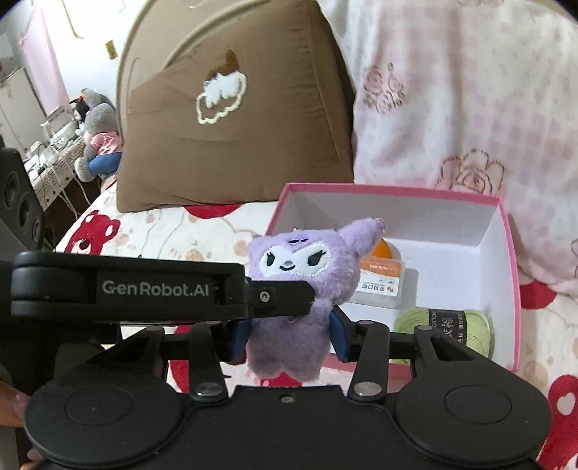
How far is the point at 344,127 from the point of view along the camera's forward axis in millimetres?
385

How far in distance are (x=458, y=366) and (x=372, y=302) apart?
275 mm

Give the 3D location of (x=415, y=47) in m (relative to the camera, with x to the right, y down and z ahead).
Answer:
(0.150, -0.239, 0.223)

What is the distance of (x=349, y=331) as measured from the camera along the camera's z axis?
9.7 cm

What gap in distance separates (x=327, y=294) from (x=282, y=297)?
27 mm

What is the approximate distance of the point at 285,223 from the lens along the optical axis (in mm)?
357

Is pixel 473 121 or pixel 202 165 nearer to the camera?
pixel 473 121

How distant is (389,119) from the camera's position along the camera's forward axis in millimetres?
311

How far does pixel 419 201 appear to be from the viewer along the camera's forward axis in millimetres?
298

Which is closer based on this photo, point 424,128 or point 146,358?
point 146,358

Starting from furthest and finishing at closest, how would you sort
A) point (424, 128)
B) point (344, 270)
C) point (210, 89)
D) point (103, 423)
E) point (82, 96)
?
point (82, 96)
point (210, 89)
point (424, 128)
point (344, 270)
point (103, 423)

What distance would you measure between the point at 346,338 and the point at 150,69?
82.1 centimetres

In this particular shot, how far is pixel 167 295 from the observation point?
6.3 centimetres

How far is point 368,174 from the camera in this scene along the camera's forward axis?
1.263ft

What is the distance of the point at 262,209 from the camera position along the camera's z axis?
48.3 cm

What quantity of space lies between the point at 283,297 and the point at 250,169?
386 mm

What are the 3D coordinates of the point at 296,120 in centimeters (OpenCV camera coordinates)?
(1.4, -19.5, 37.2)
